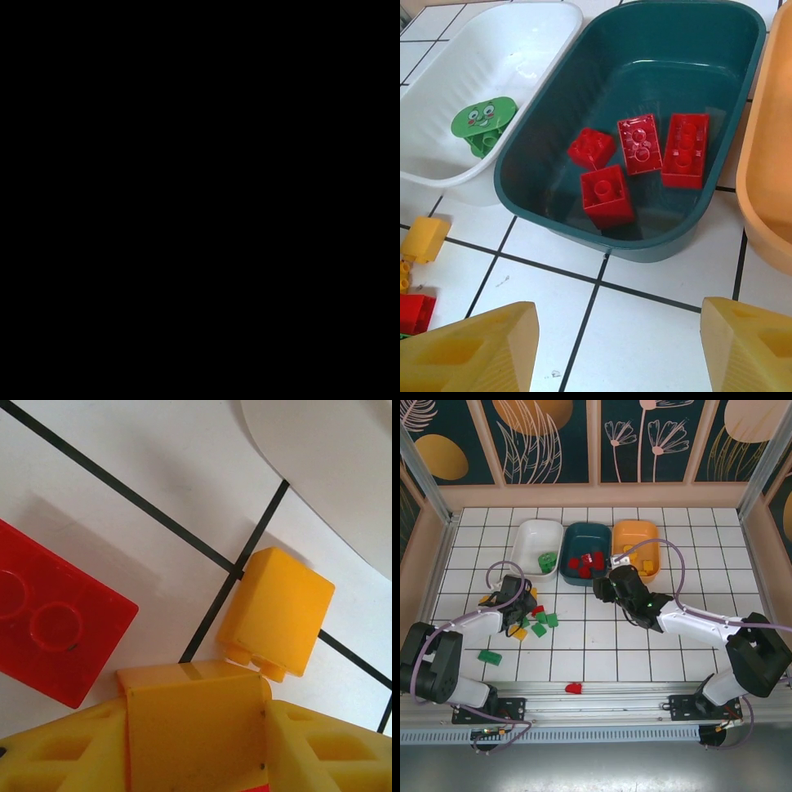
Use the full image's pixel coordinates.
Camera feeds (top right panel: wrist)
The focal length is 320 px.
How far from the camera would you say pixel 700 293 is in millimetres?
225

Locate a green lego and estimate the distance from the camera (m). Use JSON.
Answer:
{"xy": [484, 122], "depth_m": 0.284}

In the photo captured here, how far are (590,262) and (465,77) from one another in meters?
0.286

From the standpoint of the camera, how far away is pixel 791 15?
0.840 ft

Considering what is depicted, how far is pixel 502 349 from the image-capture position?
0.067 meters

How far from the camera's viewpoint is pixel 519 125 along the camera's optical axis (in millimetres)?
267

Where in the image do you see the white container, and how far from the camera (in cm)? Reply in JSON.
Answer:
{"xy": [513, 57], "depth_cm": 42.6}

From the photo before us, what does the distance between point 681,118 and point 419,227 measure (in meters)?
0.266

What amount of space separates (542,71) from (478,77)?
0.082m

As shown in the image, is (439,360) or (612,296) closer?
(439,360)

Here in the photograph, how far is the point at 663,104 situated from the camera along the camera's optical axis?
321mm

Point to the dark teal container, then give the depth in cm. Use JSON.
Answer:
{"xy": [708, 49], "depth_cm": 31.0}

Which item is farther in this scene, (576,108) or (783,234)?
(576,108)

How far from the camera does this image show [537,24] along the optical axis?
0.389 m

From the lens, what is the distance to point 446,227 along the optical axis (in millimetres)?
319

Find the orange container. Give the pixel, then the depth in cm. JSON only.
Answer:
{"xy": [774, 147], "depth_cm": 26.1}

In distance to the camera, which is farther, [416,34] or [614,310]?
[416,34]

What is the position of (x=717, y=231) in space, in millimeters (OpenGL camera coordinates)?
(93, -27, -244)

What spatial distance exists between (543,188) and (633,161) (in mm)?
84

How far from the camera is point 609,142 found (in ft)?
0.963

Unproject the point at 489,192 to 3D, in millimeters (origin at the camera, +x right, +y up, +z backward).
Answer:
(-95, 3, -294)
